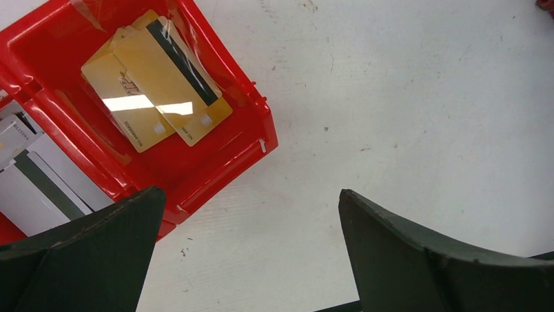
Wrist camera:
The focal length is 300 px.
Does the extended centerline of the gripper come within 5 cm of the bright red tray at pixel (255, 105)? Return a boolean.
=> true
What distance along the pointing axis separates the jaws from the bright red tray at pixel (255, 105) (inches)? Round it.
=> 4 in
